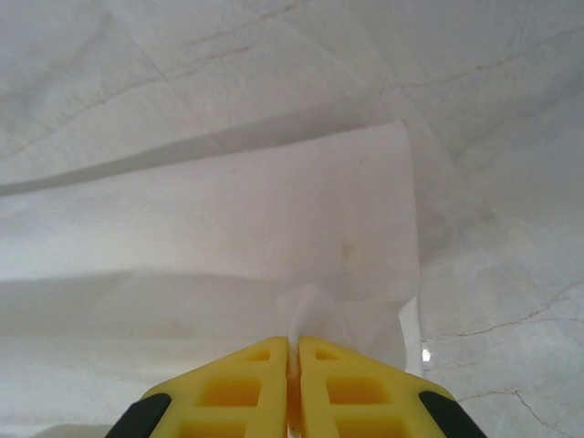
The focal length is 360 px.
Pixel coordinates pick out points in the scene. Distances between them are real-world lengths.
the point at (240, 160) to the point at (302, 237) dist	3cm
camera range to the point at (302, 237)	12cm
the point at (106, 297) depth (from camera)	13cm
the point at (548, 345) range from camera	12cm
